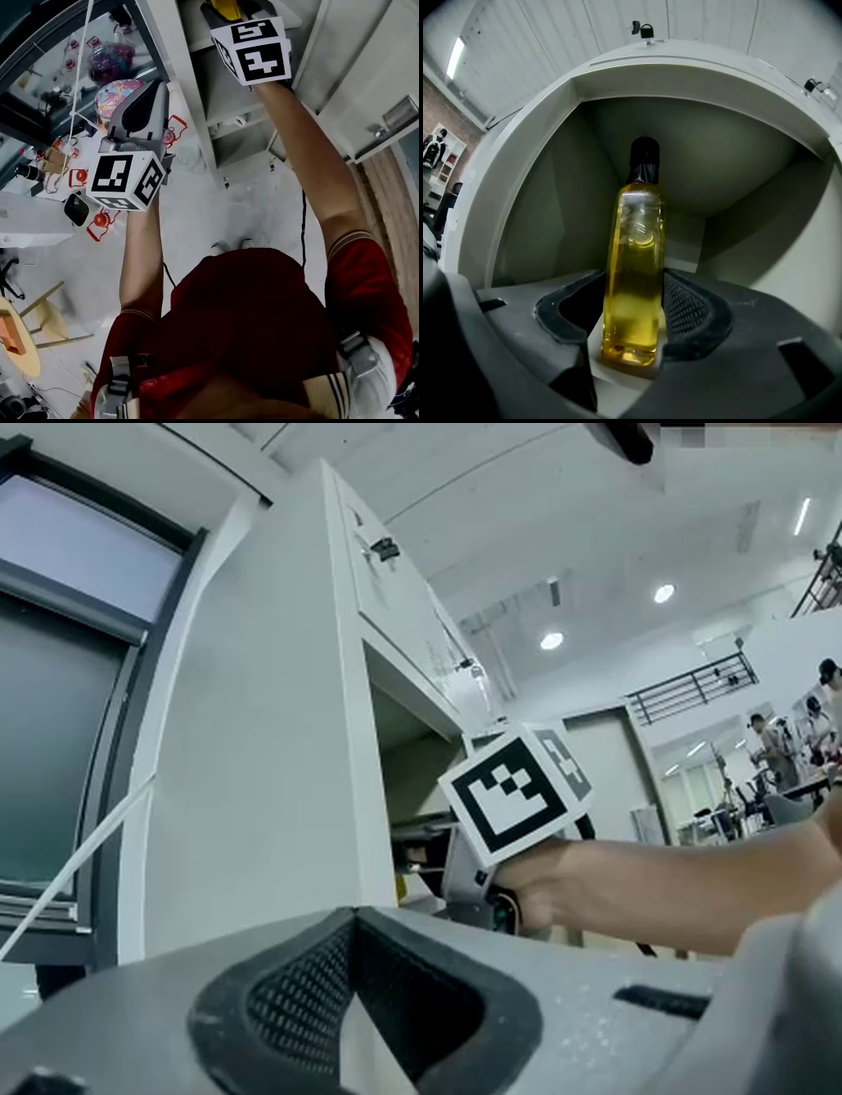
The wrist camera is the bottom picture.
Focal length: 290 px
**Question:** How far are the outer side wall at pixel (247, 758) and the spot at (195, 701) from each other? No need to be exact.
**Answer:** 209 millimeters

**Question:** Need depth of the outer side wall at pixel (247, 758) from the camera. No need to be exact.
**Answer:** It's 210 millimeters away.

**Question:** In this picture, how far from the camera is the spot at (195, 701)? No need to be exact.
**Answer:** Looks like 316 millimeters.

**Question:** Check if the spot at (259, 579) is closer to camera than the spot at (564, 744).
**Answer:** No

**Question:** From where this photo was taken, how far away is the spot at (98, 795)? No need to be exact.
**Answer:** Roughly 400 millimeters.

